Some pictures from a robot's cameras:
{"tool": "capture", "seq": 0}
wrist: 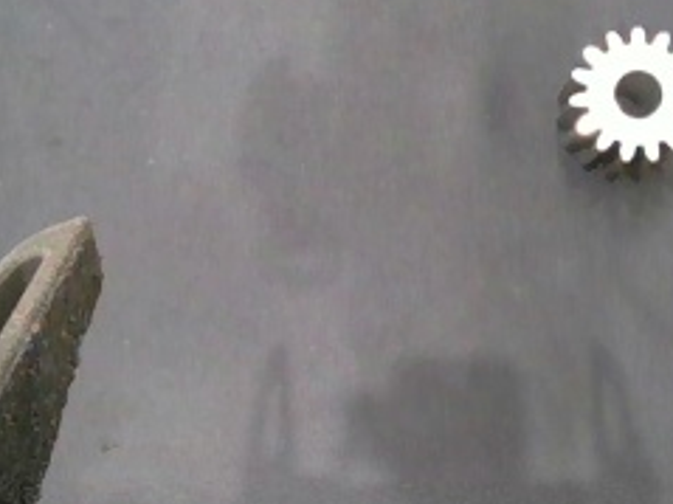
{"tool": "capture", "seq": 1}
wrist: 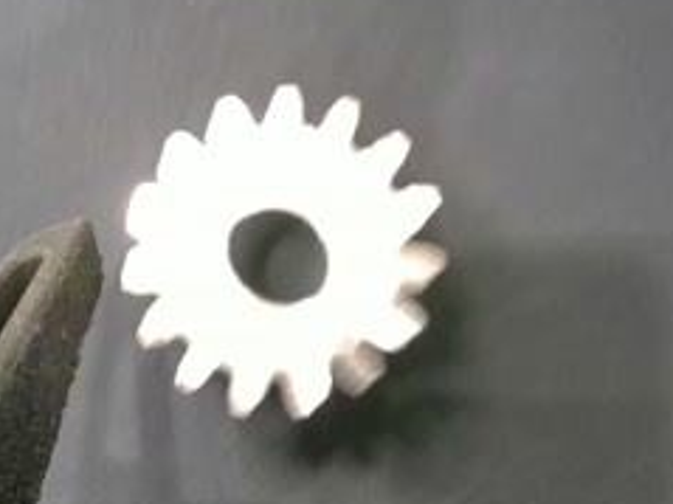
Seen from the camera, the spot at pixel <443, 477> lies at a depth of 5.6 in.
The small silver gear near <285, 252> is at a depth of 5.3 in.
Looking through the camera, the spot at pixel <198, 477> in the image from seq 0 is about 11.8 in away.
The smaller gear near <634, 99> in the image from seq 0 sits 11.3 in from the camera.
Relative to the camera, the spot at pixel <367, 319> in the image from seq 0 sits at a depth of 11.8 in.
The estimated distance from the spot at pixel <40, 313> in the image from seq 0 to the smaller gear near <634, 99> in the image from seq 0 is 9.1 in.
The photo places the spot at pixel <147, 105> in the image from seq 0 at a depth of 12.3 in.
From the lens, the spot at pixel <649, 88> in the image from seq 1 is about 5.8 in away.
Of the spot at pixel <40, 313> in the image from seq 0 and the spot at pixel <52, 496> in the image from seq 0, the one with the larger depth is the spot at pixel <52, 496> in the image from seq 0.
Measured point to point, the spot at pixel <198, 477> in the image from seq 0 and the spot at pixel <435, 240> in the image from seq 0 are 4.3 in apart.
